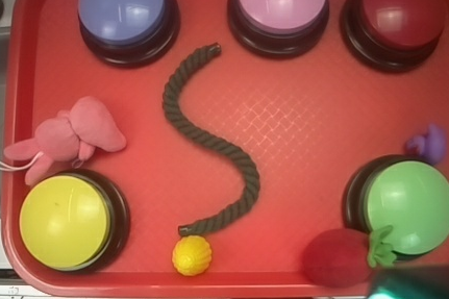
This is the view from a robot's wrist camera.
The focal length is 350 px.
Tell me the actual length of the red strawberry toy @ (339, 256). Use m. 0.069 meters.
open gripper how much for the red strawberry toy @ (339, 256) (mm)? 43 millimeters.
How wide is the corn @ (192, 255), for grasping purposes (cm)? 3.1 centimeters.
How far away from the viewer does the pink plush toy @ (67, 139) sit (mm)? 254 millimeters.
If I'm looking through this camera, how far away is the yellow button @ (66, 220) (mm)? 245 millimeters.
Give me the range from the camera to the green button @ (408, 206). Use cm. 25.3 centimeters.
